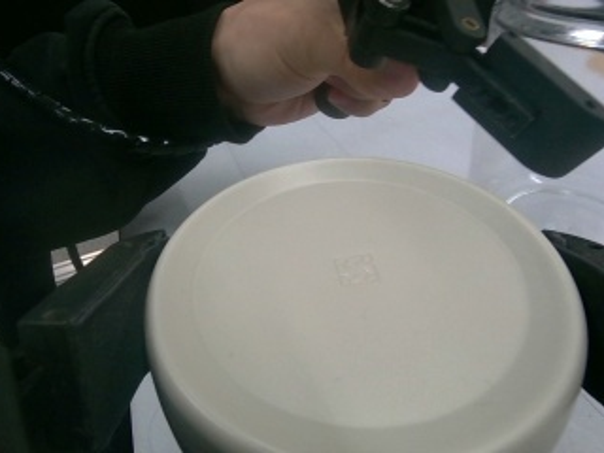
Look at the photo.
Input: Tell me the distance between point (201, 287) and point (523, 333). (in metres)
Output: Roughly 0.055m.
Input: How far would I have to move to get from point (423, 202) to point (87, 89) in a straight line in metres?
Output: Roughly 0.195m.
Input: In three-dimensional space, how far apart are point (442, 251) and point (353, 267) in metres?
Output: Approximately 0.018m.
